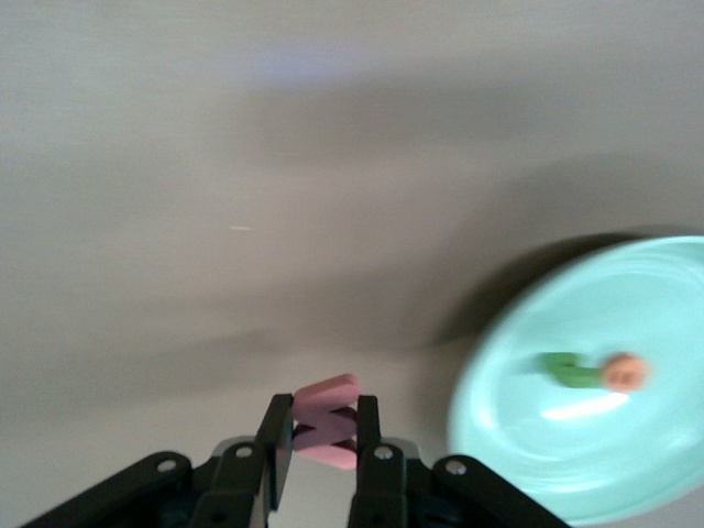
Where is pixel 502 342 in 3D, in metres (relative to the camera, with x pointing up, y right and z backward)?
(-0.041, 0.079, -0.227)

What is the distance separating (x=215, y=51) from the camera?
163 millimetres

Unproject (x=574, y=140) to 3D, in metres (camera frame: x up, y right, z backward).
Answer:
(0.058, 0.102, -0.196)

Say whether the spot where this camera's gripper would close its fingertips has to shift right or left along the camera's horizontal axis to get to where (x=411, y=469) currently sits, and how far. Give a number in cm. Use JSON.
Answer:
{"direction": "right", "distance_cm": 2.6}

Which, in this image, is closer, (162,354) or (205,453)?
(162,354)

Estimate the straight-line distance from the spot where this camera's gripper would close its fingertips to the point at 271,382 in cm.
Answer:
7.3

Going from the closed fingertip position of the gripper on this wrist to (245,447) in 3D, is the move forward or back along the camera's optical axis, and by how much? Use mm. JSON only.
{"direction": "back", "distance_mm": 45}

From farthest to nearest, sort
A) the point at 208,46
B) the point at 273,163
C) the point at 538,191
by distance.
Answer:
the point at 538,191 → the point at 273,163 → the point at 208,46

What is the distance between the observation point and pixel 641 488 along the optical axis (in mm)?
279

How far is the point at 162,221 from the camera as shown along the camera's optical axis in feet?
0.612

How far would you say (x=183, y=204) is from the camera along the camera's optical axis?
7.27 inches

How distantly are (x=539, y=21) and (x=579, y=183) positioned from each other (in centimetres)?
7.6

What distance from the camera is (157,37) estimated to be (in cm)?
15.9

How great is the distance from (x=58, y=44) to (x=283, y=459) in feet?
0.556

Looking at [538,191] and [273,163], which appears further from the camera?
[538,191]

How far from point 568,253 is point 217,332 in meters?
0.184

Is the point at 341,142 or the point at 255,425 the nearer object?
the point at 341,142

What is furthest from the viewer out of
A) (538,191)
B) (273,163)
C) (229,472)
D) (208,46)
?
(538,191)

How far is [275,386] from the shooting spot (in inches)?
9.06

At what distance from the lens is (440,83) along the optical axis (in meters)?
0.179

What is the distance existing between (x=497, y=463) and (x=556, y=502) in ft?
0.190

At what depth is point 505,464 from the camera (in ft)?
0.871

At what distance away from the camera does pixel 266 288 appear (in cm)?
20.6

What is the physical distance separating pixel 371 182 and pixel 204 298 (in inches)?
3.80

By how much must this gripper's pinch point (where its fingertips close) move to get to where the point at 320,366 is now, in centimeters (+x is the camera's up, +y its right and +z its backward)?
(0.5, -0.8, -6.5)

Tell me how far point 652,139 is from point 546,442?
188 millimetres

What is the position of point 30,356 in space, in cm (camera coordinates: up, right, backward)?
(-4.4, -15.7, -20.4)
